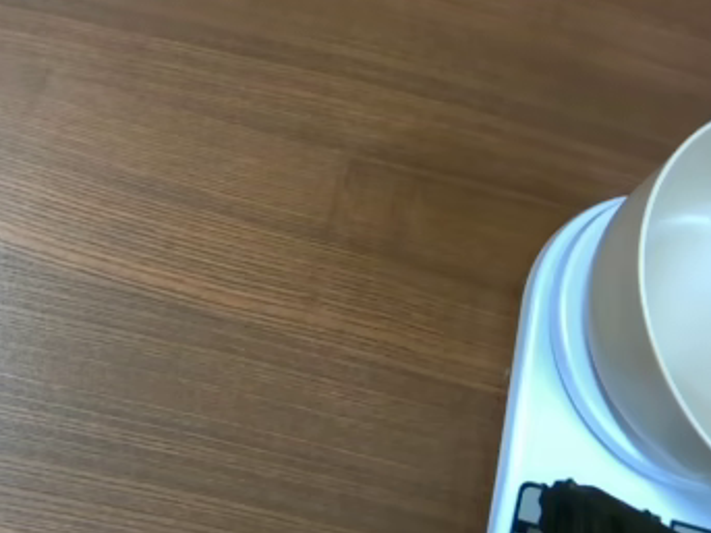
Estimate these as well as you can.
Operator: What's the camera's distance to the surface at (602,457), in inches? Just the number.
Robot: 12.9
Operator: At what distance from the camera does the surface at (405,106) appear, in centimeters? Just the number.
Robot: 38.0
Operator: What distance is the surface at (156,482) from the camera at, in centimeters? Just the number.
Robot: 29.1
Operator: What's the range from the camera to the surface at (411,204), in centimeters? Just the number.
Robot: 36.4
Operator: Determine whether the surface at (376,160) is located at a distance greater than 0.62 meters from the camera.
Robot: Nope
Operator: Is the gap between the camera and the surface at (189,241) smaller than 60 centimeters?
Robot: Yep
